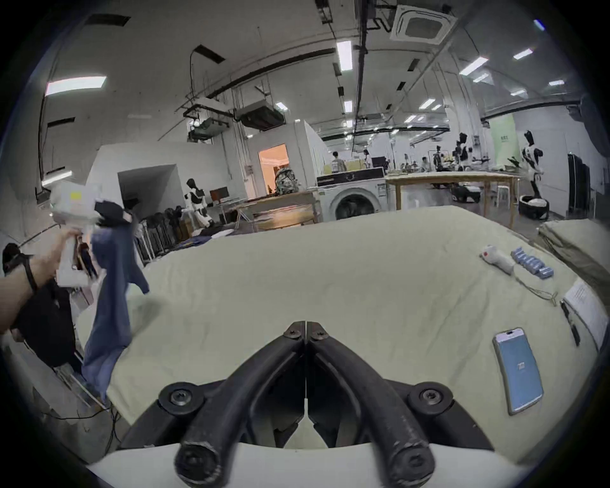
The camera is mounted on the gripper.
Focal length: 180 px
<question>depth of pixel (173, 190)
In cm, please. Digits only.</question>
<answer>440.6</answer>
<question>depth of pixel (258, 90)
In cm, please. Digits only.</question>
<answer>563.5</answer>
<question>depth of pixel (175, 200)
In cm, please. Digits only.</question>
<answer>450.8</answer>
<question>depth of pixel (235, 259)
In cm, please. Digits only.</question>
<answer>77.2</answer>
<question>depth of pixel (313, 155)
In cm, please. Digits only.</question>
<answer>628.6</answer>
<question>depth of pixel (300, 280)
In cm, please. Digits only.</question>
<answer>50.5</answer>
